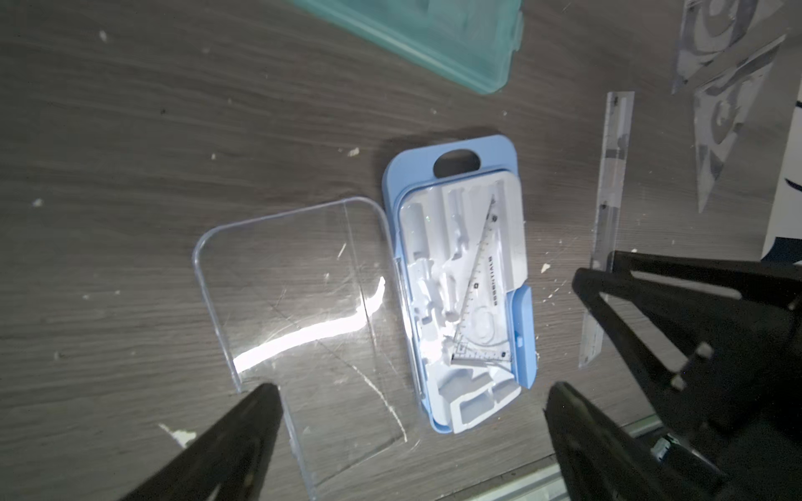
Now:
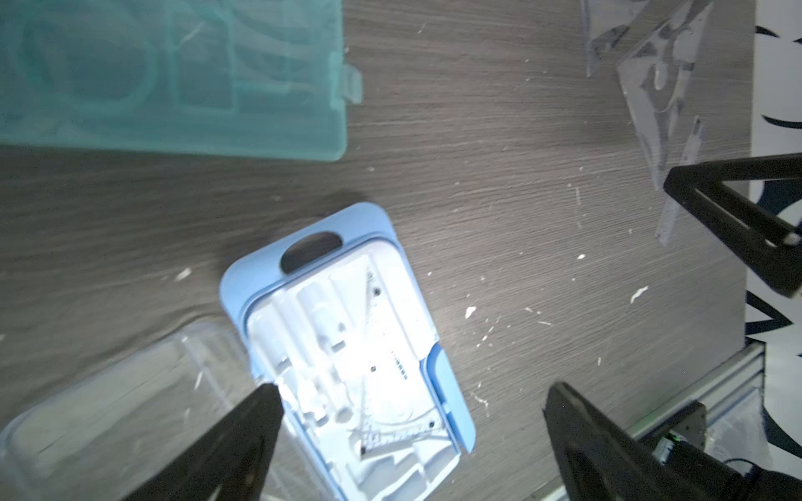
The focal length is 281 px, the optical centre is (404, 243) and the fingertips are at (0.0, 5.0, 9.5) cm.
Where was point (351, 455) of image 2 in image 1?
[442, 358]
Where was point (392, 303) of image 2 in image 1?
[502, 232]
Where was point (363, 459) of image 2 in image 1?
[452, 364]
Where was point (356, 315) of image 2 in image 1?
[475, 233]
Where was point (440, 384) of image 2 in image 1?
[521, 319]
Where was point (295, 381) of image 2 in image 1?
[421, 274]
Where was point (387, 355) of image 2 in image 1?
[488, 278]
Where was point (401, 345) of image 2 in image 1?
[500, 273]
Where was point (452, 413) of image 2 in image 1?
[524, 349]
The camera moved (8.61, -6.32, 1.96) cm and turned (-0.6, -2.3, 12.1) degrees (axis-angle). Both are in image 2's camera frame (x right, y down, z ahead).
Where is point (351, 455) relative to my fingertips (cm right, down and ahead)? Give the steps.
Same point in image 1: (442, 358)
Lens distortion: small
With the camera's turn undone = (442, 358) rotated by (0.6, 2.3, -12.1) degrees = (476, 344)
Shift in x = 476 − 351 = 125 px
Pixels from centre = 476 − 404 = 72 px
Depth = (focal length × move right − pixels from centre × move ahead) / shift = (281 × 8.61 − 72 × 1.96) / 125 = (2419.41 − 141.12) / 125 = 2278.29 / 125 = 18.2 cm
Right of the camera ≈ -3.5 cm
Down from the camera ≈ 12.9 cm
From the fingertips = (right, down, depth) − fingertips = (-3.5, 12.9, 18.2) − (0.0, 5.0, 9.5) = (-3.5, 7.9, 8.7) cm
Between the fingers? no
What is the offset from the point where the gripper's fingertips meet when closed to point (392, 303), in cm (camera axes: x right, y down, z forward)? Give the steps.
Same point in image 1: (502, 232)
Lens distortion: small
With the camera's turn undone = (502, 232) rotated by (0.6, 2.3, -12.1) degrees = (510, 207)
Shift in x = 510 − 392 = 118 px
Pixels from centre = 510 − 404 = 106 px
Depth = (focal length × move right − pixels from centre × move ahead) / shift = (281 × 8.61 − 106 × 1.96) / 118 = (2419.41 − 207.76) / 118 = 2211.65 / 118 = 18.7 cm
Right of the camera ≈ -0.8 cm
Down from the camera ≈ 3.7 cm
From the fingertips = (right, down, depth) − fingertips = (-0.8, 3.7, 18.7) − (0.0, 5.0, 9.5) = (-0.8, -1.3, 9.2) cm
Between the fingers? no
